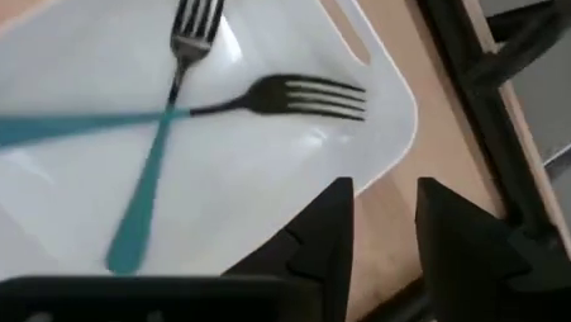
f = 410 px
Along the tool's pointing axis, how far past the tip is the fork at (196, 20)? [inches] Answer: That'd be 5.5 inches.
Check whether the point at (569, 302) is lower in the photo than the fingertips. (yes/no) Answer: Yes.
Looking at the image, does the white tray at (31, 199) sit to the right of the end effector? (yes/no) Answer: no
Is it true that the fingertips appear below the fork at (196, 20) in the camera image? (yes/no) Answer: Yes.
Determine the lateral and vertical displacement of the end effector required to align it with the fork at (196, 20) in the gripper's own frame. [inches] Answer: It's 3.8 inches to the left and 1.1 inches up.
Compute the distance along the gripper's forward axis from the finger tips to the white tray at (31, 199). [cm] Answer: 8.5 centimetres in the pointing direction.
